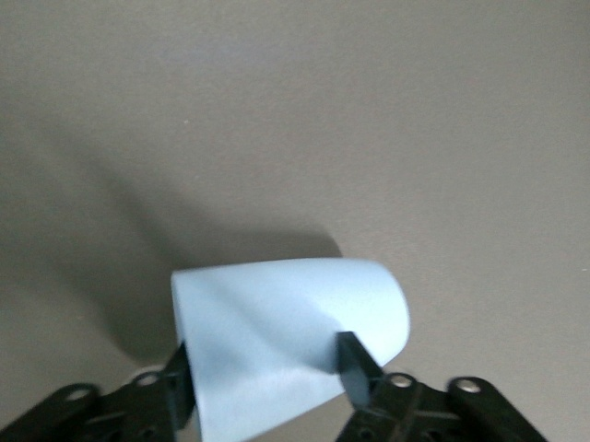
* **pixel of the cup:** (x=285, y=331)
